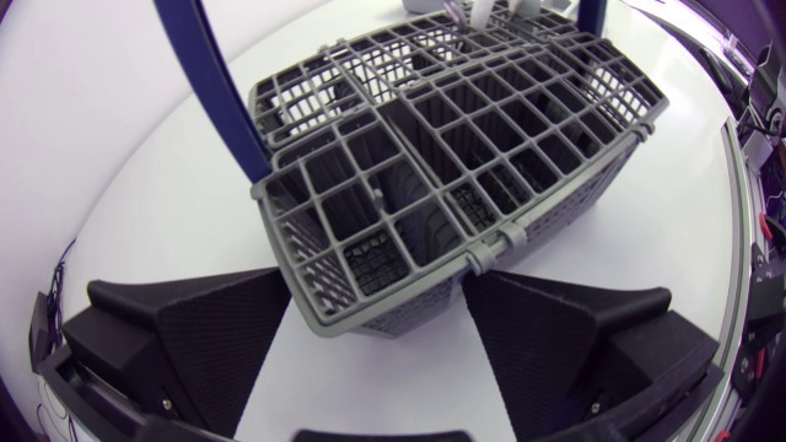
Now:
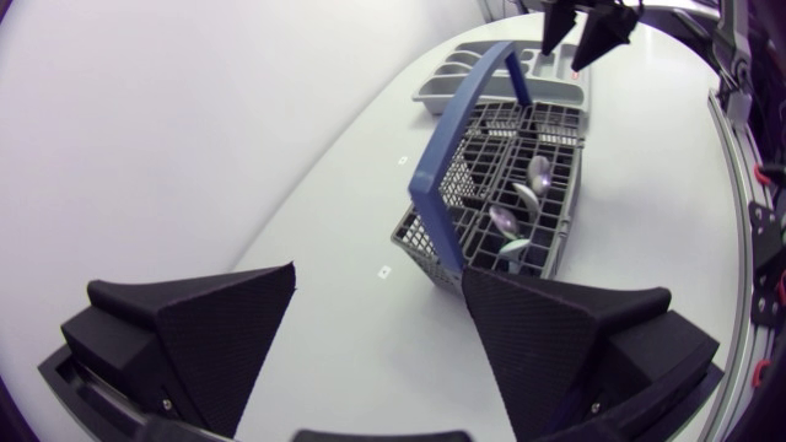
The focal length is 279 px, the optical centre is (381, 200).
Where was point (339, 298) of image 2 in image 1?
[220, 185]
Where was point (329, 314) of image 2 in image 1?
[204, 204]
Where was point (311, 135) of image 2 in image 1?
[265, 10]
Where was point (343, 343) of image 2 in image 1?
[206, 243]
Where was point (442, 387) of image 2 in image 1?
[308, 342]
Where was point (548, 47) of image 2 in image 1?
out of view
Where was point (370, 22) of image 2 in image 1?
out of view
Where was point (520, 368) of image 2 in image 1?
on the gripper
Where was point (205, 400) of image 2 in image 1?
on the gripper
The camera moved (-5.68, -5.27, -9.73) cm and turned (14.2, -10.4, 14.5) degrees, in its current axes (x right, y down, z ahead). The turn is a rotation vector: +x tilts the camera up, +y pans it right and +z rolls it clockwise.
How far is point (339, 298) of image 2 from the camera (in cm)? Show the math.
Same point in image 1: (220, 185)
Lens distortion: too large to triangulate
Estimated depth ≈ 39.4 cm
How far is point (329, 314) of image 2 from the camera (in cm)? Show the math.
Same point in image 1: (204, 204)
Lens distortion: too large to triangulate
Estimated depth ≈ 38.1 cm
